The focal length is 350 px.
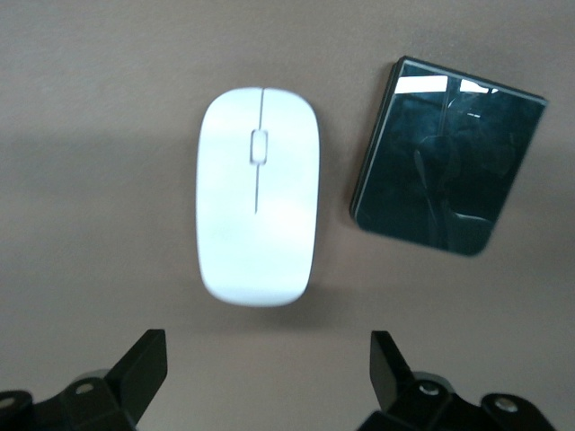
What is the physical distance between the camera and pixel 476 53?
0.164m

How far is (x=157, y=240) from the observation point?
18.8cm

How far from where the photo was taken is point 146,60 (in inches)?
6.48

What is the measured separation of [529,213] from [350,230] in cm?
9.6

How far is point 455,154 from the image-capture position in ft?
0.537

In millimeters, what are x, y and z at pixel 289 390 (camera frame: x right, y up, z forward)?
(0, -105, 212)

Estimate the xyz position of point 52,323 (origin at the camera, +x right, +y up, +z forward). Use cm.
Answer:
(-13.8, -6.1, 20.0)

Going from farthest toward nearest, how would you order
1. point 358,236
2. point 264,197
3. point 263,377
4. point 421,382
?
point 263,377, point 358,236, point 264,197, point 421,382

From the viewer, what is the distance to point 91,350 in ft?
0.673

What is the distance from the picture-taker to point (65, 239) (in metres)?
0.187

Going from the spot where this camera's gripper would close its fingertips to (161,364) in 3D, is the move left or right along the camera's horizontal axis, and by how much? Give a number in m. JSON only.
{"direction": "left", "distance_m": 0.044}

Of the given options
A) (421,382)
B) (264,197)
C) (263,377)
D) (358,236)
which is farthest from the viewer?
(263,377)

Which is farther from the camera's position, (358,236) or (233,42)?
(358,236)

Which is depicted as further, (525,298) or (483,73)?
(525,298)

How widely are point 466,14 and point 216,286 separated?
0.177 metres

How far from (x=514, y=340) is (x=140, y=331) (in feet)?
0.720

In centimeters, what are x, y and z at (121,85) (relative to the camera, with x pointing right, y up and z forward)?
(-8.2, 6.5, 16.7)

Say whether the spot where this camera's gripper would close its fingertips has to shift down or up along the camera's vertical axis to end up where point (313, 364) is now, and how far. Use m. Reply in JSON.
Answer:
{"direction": "down", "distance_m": 0.024}

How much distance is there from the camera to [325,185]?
180 millimetres

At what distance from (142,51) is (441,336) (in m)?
0.220

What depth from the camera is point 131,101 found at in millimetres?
169

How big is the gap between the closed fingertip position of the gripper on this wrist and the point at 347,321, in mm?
56

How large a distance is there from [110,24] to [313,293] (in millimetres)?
167

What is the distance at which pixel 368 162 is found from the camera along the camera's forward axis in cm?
16.6

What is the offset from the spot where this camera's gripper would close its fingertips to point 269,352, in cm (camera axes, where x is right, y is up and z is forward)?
(-0.2, -1.6, 4.1)
